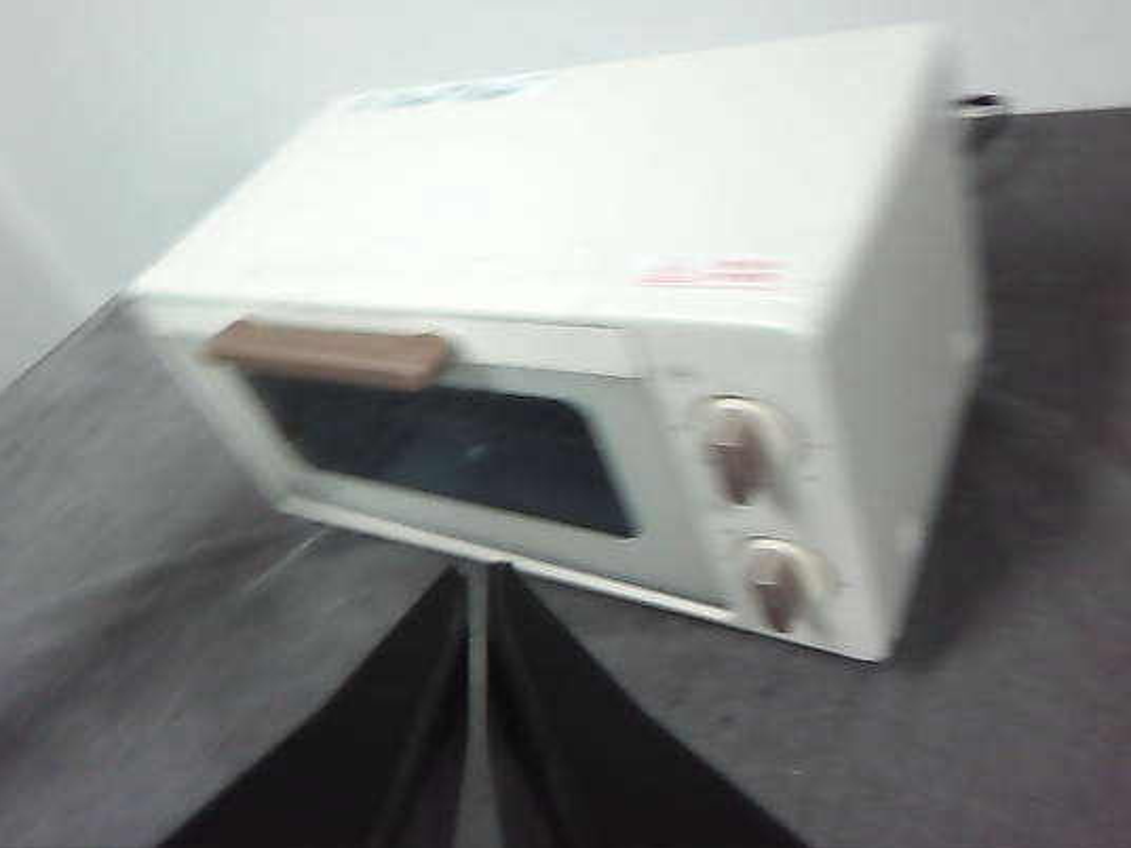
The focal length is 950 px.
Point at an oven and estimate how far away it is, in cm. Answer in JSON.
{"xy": [625, 285], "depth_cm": 33.6}
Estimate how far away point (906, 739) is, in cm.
38.4
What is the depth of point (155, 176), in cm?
111.4
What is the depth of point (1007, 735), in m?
0.37
